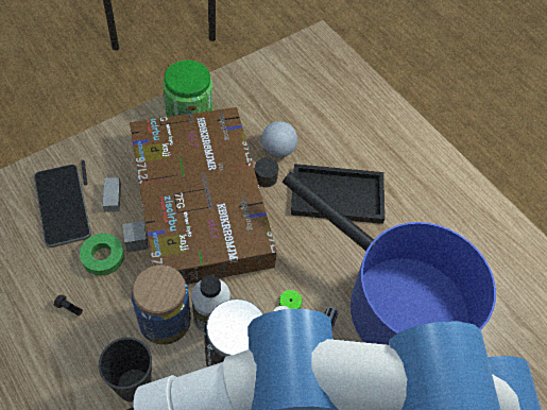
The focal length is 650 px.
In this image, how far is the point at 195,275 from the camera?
1.041 metres

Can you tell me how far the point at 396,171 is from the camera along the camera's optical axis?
121.0 centimetres

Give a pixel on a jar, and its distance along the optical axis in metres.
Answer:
[161, 304], 0.908 metres

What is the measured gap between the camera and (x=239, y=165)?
112.4 cm

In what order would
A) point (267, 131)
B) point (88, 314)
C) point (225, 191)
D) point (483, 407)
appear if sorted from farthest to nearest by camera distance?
1. point (267, 131)
2. point (225, 191)
3. point (88, 314)
4. point (483, 407)

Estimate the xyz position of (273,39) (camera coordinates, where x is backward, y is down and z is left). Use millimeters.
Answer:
(-2603, -664, 0)

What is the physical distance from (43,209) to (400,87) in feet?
5.647

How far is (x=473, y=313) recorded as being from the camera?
3.403 ft

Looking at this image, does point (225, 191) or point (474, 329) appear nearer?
point (474, 329)

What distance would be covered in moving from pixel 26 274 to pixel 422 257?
0.652 m

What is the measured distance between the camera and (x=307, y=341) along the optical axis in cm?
71.4

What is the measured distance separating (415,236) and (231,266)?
11.81 inches

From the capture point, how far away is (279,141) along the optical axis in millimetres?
1156

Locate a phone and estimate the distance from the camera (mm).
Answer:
(62,206), 1113 mm

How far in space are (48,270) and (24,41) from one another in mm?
1737

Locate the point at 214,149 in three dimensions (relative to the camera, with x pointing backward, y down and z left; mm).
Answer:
(-1139, -98, 104)

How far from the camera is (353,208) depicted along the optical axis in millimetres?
1156

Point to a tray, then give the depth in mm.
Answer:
(342, 192), 1173 mm

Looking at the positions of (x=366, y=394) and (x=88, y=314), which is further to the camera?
(x=88, y=314)

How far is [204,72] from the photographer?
117.4 cm
